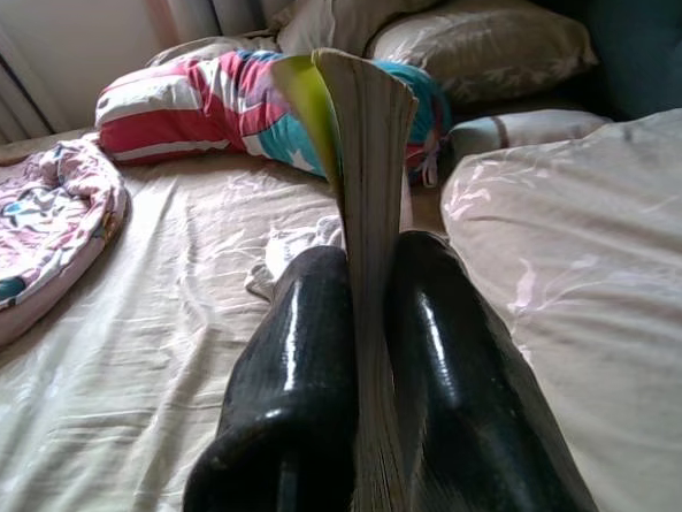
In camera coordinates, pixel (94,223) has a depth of 805 millimetres.
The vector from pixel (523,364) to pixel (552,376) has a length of 353 millimetres.
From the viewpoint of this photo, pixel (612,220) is 446 millimetres away.
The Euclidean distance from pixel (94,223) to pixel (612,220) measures 789 millimetres.
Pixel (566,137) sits 743 millimetres from the camera.
